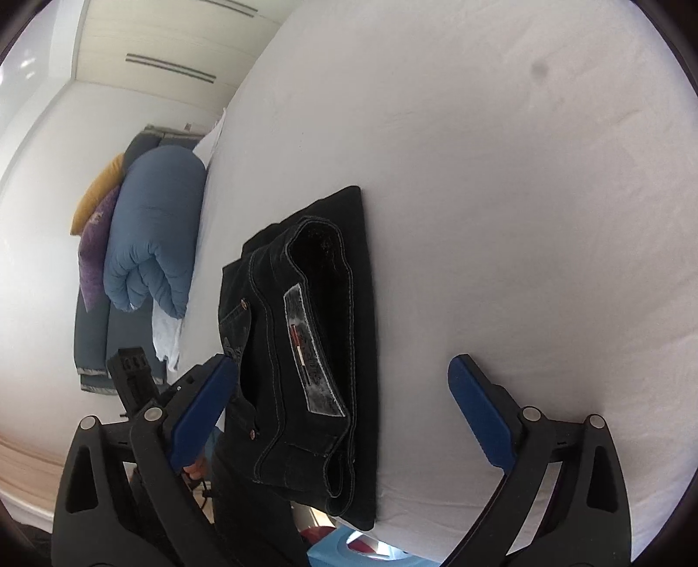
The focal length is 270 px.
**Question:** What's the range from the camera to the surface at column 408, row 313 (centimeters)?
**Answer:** 13

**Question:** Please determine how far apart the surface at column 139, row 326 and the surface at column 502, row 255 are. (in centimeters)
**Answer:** 178

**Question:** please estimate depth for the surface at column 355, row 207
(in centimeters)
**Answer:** 17

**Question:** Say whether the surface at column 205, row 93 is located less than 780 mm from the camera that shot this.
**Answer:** No.

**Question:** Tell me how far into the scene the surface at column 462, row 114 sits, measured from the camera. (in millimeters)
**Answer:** 115

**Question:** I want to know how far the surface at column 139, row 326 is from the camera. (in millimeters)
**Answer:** 1284

